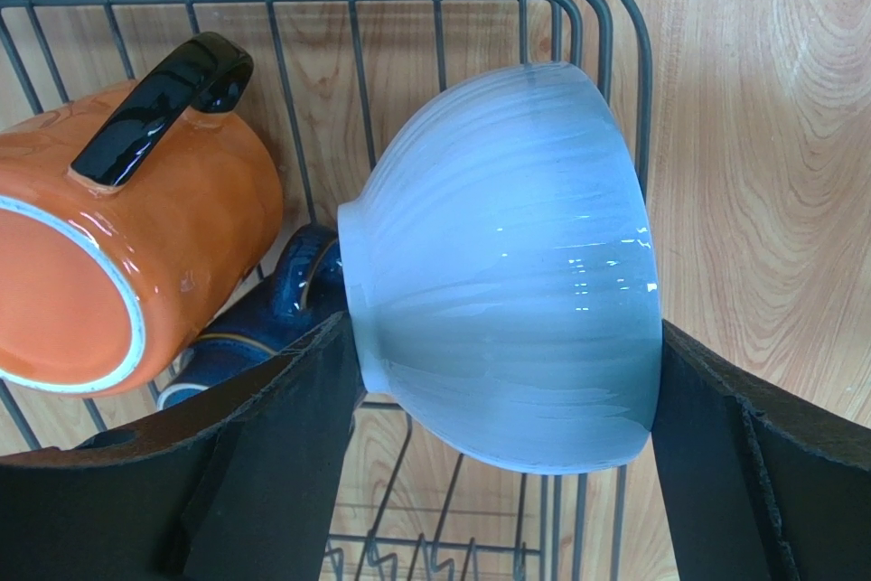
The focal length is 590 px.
In this image, the depth of the orange mug is roughly 161 mm.
The span of the small white bowl from edge to edge is 73 mm.
The camera sees the small white bowl at a depth of 126 mm.
Between the orange mug at (83, 257) and the small white bowl at (497, 242), the distance is 121 mm.
